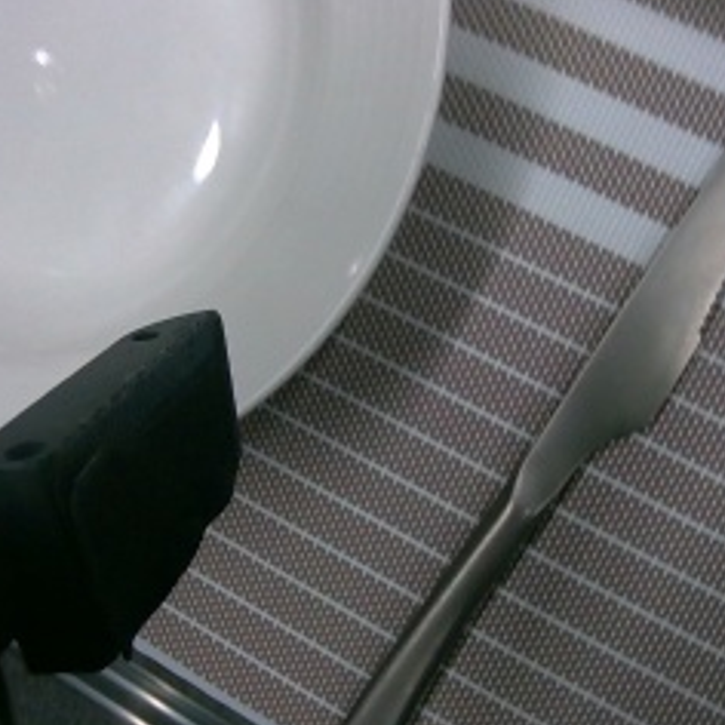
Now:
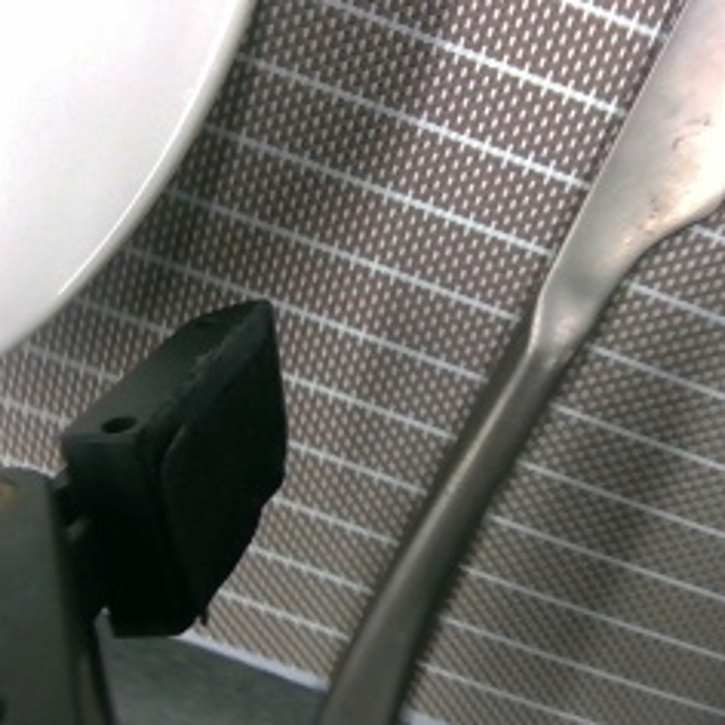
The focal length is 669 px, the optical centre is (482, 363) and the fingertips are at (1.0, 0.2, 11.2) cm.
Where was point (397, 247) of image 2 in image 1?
[430, 421]
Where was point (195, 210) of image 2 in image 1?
[299, 378]
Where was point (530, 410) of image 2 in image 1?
[508, 549]
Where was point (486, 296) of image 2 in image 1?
[486, 463]
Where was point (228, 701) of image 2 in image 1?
out of view
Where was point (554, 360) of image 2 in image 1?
[527, 515]
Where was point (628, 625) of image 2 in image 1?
out of view
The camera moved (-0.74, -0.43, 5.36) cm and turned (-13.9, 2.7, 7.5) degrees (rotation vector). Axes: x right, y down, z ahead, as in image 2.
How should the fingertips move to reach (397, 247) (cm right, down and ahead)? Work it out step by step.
Match in image 1: (430, 421)
Lens distortion: small
Corrected for the turn = (430, 421) rotated by (13.9, -2.7, -7.5) degrees = (395, 267)
Disparity in y = 267 - 247 = 20 px
Pixels from centre = 267 - 363 = -96 px
Depth = (focal length · move down - pixels from centre · move ahead) / disparity = (669 · (-0.43) - (-96) · 5.36) / 20 = (-287.67 - (-514.56)) / 20 = 226.89 / 20 = 11.3 cm
Right of the camera = (x - centre x) · depth / focal length = (397 - 482) · 11.3 / 669 = -1.4 cm
Down from the camera = (y - centre y) · depth / focal length = (247 - 363) · 11.3 / 669 = -2.0 cm
From the fingertips = (right, down, depth) - fingertips = (-1.4, -2.0, 11.3) - (1.0, 0.2, 11.2) = (-2.4, -2.2, 0.1) cm
Between the fingers? no
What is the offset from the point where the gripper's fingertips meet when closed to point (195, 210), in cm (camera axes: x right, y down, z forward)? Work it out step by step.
Match in image 1: (299, 378)
Lens distortion: small
Corrected for the turn = (299, 378) rotated by (13.9, -2.7, -7.5) degrees = (253, 240)
Disparity in x = 253 - 195 = 58 px
Pixels from centre = 253 - 482 = -229 px
Depth = (focal length · move right - pixels from centre · move ahead) / disparity = (669 · (-0.74) - (-229) · 5.36) / 58 = (-495.06 - (-1227.44)) / 58 = 732.38 / 58 = 12.6 cm
Right of the camera = (x - centre x) · depth / focal length = (195 - 482) · 12.6 / 669 = -5.4 cm
Down from the camera = (y - centre y) · depth / focal length = (210 - 363) · 12.6 / 669 = -2.9 cm
From the fingertips = (right, down, depth) - fingertips = (-5.4, -2.9, 12.6) - (1.0, 0.2, 11.2) = (-6.4, -3.1, 1.4) cm
Between the fingers? no
